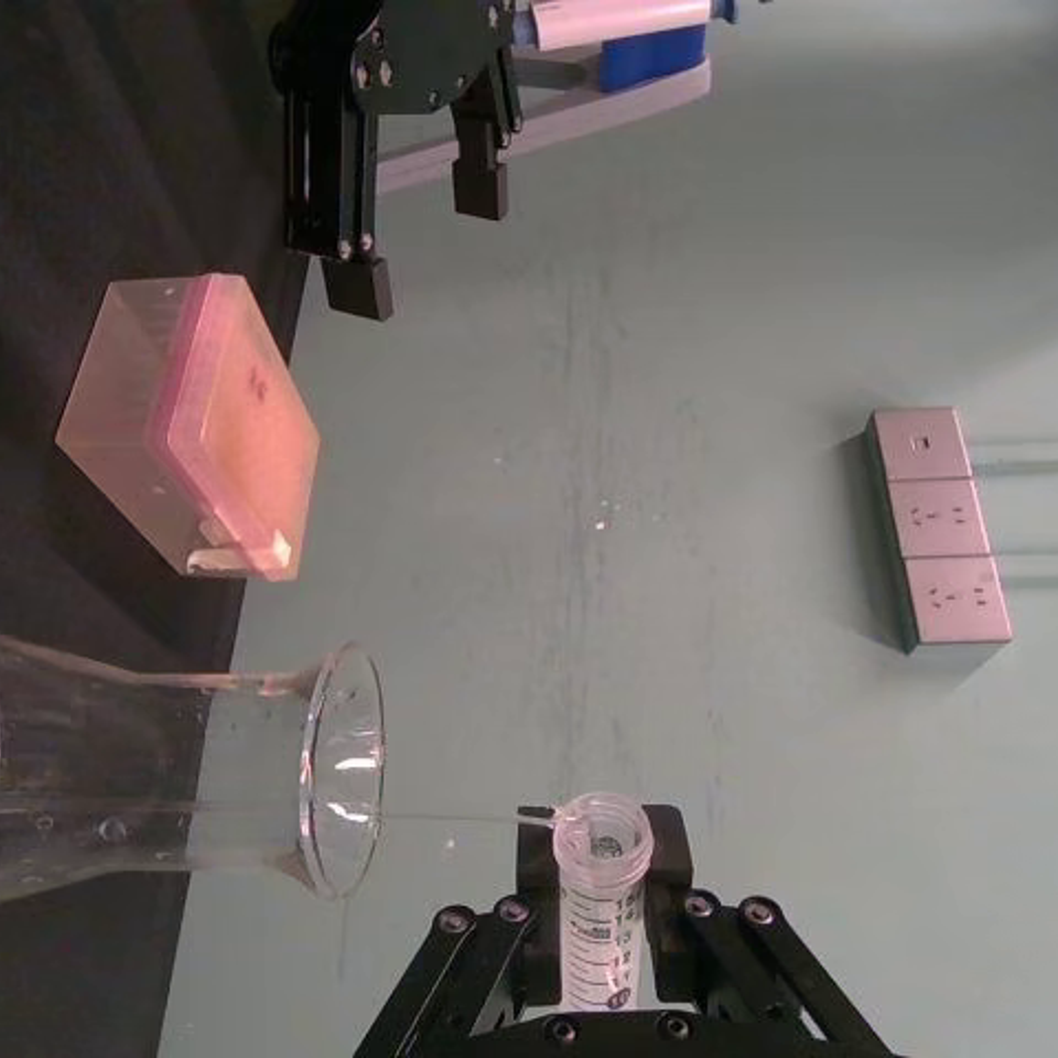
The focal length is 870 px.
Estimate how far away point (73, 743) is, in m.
0.147
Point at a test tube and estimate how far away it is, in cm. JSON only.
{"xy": [600, 827], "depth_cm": 14.9}
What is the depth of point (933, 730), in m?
0.760
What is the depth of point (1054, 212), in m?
1.020
